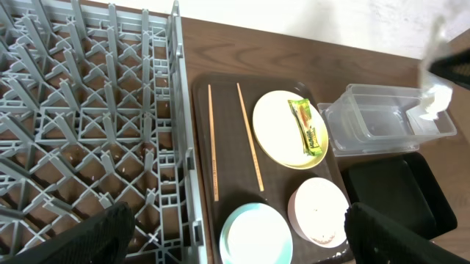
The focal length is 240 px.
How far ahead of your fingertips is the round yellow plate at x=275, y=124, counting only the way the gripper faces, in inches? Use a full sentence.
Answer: In the gripper's forward direction, the gap from the tips to the round yellow plate at x=275, y=124 measures 16.0 inches.
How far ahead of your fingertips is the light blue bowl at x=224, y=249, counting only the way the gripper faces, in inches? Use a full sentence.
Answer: In the gripper's forward direction, the gap from the tips to the light blue bowl at x=224, y=249 measures 7.0 inches.
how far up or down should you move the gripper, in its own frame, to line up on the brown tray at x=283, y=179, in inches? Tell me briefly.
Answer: You'd move 8.7 inches down.
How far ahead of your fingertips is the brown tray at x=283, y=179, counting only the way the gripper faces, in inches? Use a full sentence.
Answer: In the gripper's forward direction, the gap from the tips to the brown tray at x=283, y=179 measures 12.4 inches.
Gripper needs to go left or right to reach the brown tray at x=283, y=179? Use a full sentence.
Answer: To grasp the brown tray at x=283, y=179, the jaws have to slide right.
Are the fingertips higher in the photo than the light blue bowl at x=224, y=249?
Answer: Yes.
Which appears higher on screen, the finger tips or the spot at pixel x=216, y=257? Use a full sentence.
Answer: The finger tips are higher in the picture.
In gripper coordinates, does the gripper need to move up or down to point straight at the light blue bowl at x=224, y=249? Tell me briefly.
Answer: Go down.
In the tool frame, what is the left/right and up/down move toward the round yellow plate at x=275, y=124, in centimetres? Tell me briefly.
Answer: Go 8.3 centimetres right and 14.2 centimetres down.
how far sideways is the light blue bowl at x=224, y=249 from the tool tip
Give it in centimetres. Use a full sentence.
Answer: The arm's lateral step to align the jaws with the light blue bowl at x=224, y=249 is 1.9 centimetres left.
